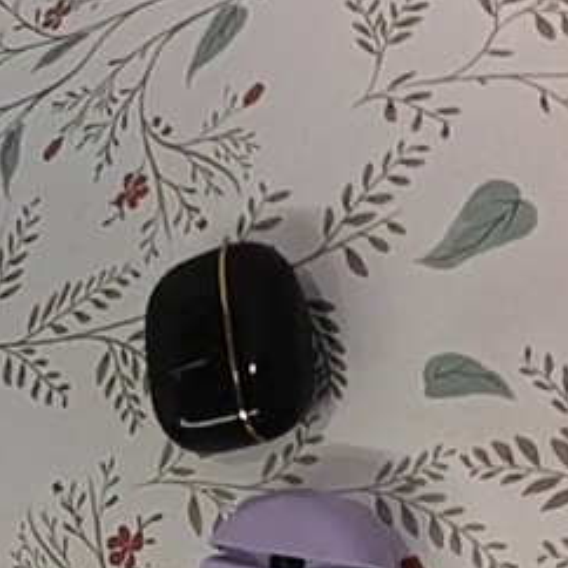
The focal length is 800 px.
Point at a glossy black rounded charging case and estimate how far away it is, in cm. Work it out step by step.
Location: (224, 318)
Opposite edges: (216, 250), (239, 446)
Size in the image = √((239 - 216)² + (446 - 250)²) = 197 px
Actual size ≈ 5.0 cm
Depth = focal length · actual size / size in the image = 800 · 5.0 / 197 = 20.3 cm
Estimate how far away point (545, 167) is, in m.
0.19
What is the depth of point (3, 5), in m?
0.35
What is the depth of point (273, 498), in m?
0.18
